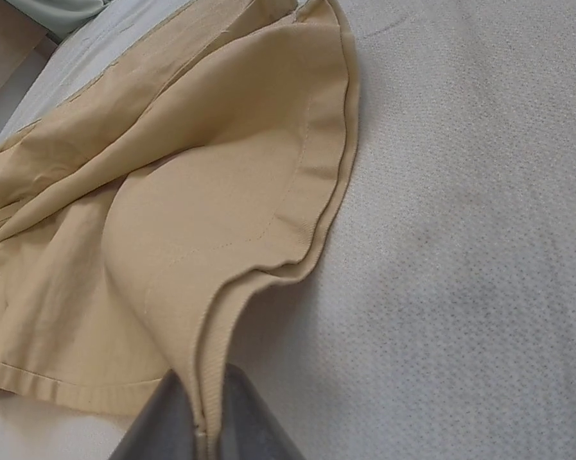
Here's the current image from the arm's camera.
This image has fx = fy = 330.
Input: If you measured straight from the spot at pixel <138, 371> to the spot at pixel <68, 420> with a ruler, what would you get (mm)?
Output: 69
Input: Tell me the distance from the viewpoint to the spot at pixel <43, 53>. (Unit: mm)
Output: 952
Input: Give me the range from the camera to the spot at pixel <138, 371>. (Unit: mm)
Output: 121
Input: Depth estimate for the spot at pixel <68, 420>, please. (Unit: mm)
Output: 138
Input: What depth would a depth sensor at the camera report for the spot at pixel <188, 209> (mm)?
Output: 129
